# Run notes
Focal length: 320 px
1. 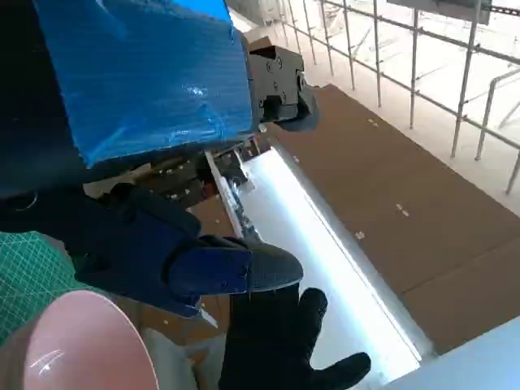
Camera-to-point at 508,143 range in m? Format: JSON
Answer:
{"estimate_m": 2.30}
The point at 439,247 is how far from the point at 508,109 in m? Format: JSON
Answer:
{"estimate_m": 1.37}
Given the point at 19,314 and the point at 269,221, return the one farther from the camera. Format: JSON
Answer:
{"estimate": "point at 269,221"}
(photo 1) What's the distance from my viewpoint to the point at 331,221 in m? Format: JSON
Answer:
{"estimate_m": 2.16}
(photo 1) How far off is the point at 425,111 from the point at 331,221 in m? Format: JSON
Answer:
{"estimate_m": 1.55}
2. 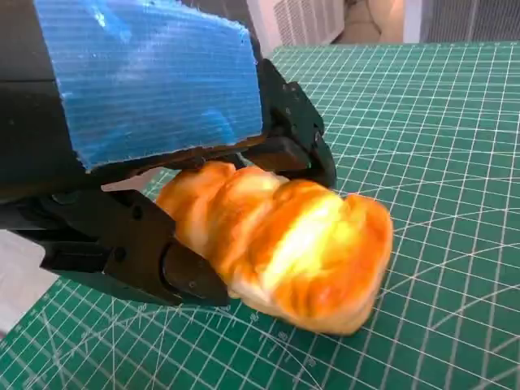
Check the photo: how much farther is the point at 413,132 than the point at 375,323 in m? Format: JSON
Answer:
{"estimate_m": 0.06}
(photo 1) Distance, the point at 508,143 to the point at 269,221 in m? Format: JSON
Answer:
{"estimate_m": 1.85}
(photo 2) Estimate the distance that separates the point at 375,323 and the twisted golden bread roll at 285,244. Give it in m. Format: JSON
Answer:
{"estimate_m": 0.05}
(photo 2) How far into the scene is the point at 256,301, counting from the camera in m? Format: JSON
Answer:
{"estimate_m": 0.12}
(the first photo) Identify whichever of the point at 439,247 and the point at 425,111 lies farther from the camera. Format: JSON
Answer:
{"estimate": "point at 425,111"}
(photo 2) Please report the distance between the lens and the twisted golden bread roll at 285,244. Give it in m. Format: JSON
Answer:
{"estimate_m": 0.11}
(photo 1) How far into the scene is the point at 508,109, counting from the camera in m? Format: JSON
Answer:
{"estimate_m": 2.31}
